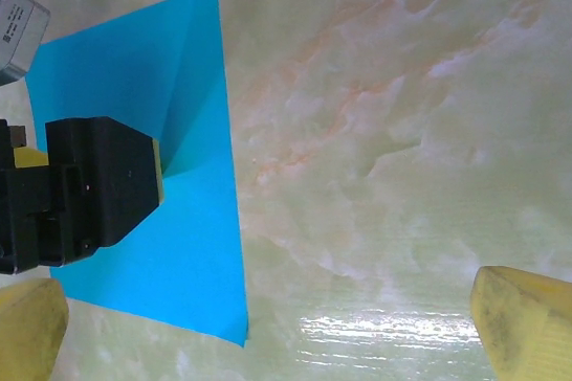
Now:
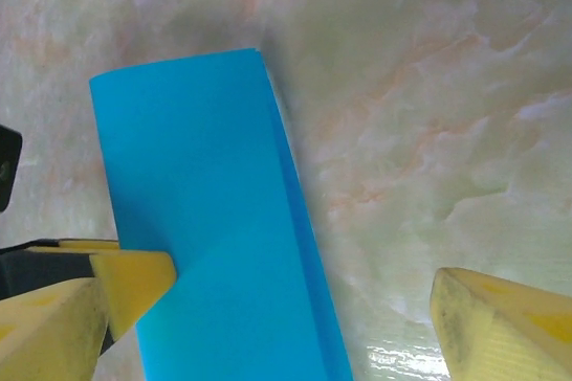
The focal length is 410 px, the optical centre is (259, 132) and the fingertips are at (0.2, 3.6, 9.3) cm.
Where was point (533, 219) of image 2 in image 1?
[443, 169]
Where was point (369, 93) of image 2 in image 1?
[295, 57]
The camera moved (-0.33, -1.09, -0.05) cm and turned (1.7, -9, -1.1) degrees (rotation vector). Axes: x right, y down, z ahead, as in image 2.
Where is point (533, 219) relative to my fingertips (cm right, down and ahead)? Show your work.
In image 1: (443, 169)
Lens distortion: small
Corrected for the turn = (443, 169) rotated by (-1.7, 9, 1.1) degrees = (527, 190)
Parallax in y = 190 - 219 = -29 px
Pixels from centre = 190 - 132 = 58 px
Depth = (focal length × move down - pixels from centre × move ahead) / parallax = (410 × (-1.09) - 58 × (-0.05)) / (-29) = (-446.9 - (-2.9)) / (-29) = -444 / (-29) = 15.3 cm
Right of the camera ≈ 10.4 cm
Down from the camera ≈ 3.3 cm
From the fingertips = (right, down, depth) - fingertips = (10.4, 3.3, 15.3) - (0.2, 3.6, 9.3) = (10.2, -0.3, 6.0) cm
Between the fingers? no
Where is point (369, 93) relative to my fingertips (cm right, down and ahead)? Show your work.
In image 1: (295, 57)
Lens distortion: small
Corrected for the turn = (295, 57) rotated by (-1.7, 9, 1.1) degrees = (362, 69)
Parallax in y = 69 - 93 = -24 px
Pixels from centre = 69 - 132 = -63 px
Depth = (focal length × move down - pixels from centre × move ahead) / parallax = (410 × (-1.09) - (-63) × (-0.05)) / (-24) = (-446.9 - 3.15) / (-24) = -450.05 / (-24) = 18.8 cm
Right of the camera = (x - centre x) × depth / focal length = (369 - 259) × 18.8 / 410 = 5.0 cm
Down from the camera = (y - centre y) × depth / focal length = (93 - 132) × 18.8 / 410 = -1.8 cm
From the fingertips = (right, down, depth) - fingertips = (5.0, -1.8, 18.8) - (0.2, 3.6, 9.3) = (4.8, -5.4, 9.5) cm
Between the fingers? no
